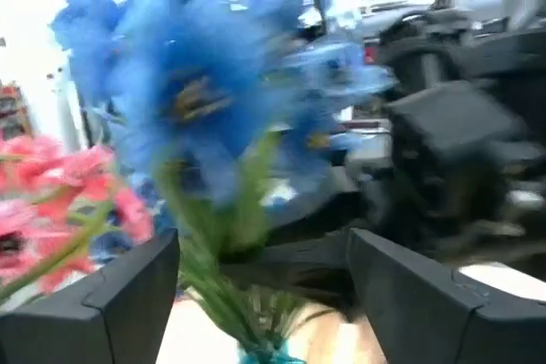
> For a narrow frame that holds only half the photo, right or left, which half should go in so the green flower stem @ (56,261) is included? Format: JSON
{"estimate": "left"}
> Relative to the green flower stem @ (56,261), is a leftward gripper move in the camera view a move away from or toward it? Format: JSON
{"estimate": "toward"}
